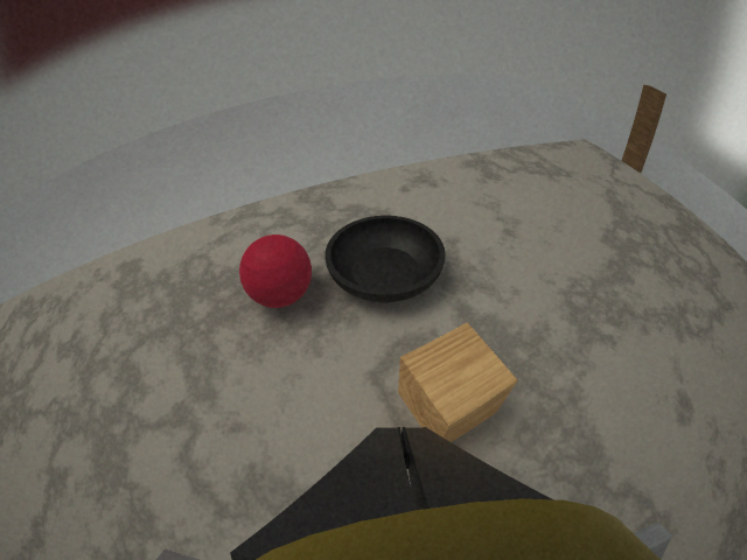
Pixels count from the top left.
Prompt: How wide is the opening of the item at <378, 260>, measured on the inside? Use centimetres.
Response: 8.8 centimeters

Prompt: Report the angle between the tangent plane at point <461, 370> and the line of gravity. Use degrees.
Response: 90°

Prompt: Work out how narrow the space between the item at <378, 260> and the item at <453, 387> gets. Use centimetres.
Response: 5.3 centimeters

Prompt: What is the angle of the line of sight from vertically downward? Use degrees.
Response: 44°

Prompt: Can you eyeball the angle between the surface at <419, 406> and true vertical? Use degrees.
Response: 0°

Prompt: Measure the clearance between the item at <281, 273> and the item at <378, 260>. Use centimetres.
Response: 1.2 centimeters

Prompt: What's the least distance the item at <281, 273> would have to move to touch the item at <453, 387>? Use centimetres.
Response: 9.8 centimeters

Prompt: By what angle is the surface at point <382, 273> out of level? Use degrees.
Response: 0°

